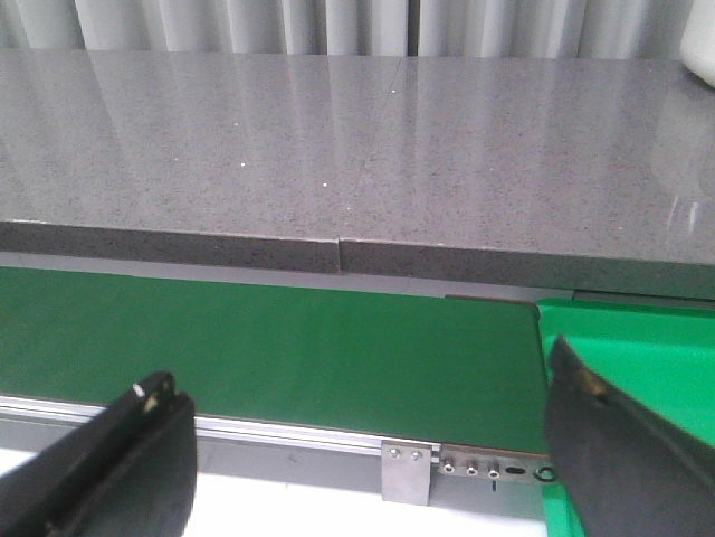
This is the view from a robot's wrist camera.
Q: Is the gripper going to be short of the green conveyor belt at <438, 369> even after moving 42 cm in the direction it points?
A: Nope.
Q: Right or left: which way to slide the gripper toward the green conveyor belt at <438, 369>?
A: right
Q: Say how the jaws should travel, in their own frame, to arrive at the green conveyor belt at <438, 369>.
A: 5.9 cm right, 15.7 cm down and 26.4 cm forward.
